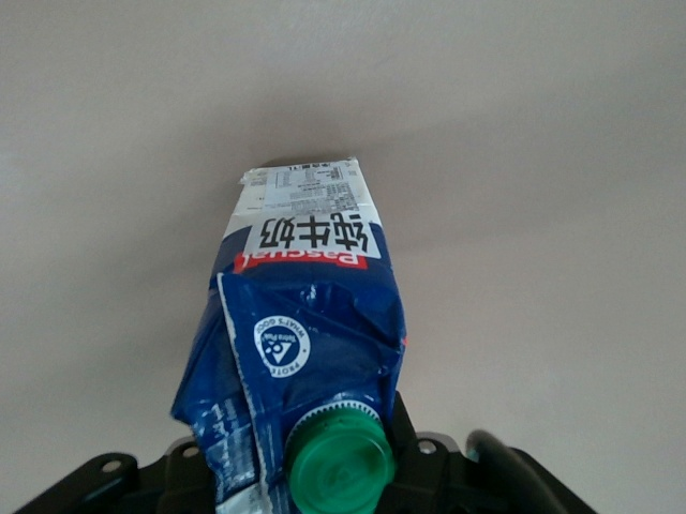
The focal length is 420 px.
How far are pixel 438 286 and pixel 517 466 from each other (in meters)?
0.219

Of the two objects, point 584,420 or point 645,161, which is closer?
point 645,161

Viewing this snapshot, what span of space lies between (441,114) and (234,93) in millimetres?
129

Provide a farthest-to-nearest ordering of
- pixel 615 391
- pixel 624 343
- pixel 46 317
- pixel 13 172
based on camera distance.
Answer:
pixel 615 391 → pixel 624 343 → pixel 46 317 → pixel 13 172

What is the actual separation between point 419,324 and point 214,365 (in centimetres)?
24.3

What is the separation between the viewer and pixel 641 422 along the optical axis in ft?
1.308

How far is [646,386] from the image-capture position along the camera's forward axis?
377mm

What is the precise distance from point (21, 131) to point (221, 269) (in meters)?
0.217

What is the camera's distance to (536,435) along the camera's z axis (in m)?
0.398

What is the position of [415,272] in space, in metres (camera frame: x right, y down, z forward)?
(0.052, 0.010, 0.311)

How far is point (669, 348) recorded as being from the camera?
0.359m

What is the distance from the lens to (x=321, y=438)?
103 mm

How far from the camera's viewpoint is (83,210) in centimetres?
27.7

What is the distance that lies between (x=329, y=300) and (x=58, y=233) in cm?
25.4

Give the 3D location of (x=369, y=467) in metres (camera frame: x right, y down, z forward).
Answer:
(0.006, 0.055, 0.109)

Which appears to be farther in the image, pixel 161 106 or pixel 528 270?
pixel 528 270

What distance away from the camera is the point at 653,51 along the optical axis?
0.832ft

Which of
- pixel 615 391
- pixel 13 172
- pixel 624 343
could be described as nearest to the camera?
pixel 13 172

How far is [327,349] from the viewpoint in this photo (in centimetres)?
11.5

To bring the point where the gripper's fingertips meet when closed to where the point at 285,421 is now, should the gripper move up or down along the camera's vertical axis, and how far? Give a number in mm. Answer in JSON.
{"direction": "up", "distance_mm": 17}

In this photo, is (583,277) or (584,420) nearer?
(583,277)

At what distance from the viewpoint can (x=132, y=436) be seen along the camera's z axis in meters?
0.368

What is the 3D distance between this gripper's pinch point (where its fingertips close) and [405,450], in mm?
57

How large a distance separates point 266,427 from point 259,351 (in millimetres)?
19

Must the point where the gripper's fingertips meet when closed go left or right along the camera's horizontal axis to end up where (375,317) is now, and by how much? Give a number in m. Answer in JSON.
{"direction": "right", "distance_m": 0.020}

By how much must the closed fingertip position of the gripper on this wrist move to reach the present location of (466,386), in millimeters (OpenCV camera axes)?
(117, 53, 200)

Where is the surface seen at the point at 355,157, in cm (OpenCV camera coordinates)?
(0.6, -6.6, 27.1)
